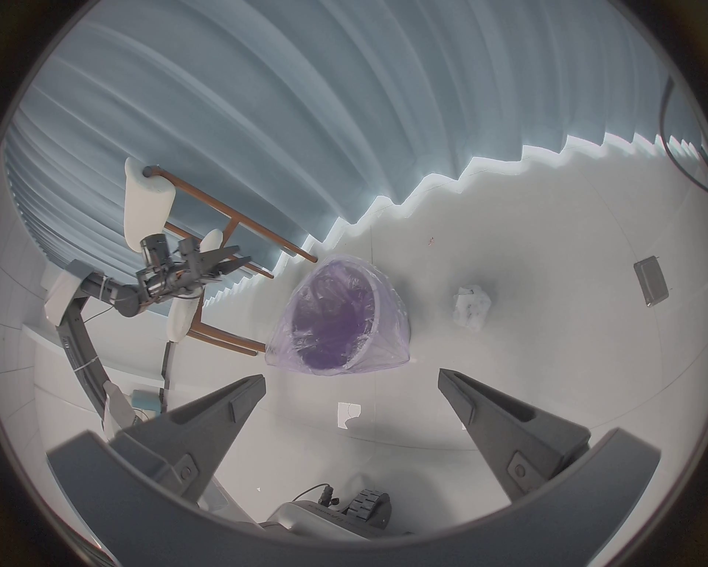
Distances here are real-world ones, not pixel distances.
distance from the point at [269, 397] to the point at [261, 451]:
0.258 m.
the point at [381, 381] camera distance:
0.487 m.
the point at [350, 408] z-depth:
0.500 m.
the point at [350, 135] distance to camera:
0.430 m.
proximity winner the point at [261, 451] vs the point at [198, 154]:
The point at [198, 154].
foreground pick, the point at [269, 397] vs the point at [425, 246]:
The point at [425, 246].
